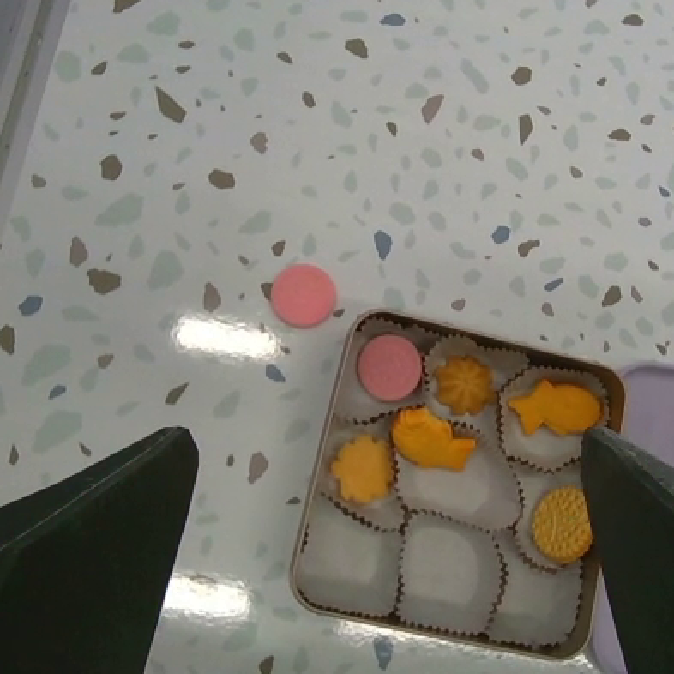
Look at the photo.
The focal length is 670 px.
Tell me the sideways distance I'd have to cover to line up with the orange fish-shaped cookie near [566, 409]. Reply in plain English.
Close to 108 millimetres right.

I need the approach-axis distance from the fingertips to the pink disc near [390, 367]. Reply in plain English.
Approx. 197 millimetres.

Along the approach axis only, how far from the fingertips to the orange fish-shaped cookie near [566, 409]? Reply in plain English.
Roughly 183 millimetres ahead of the tips.

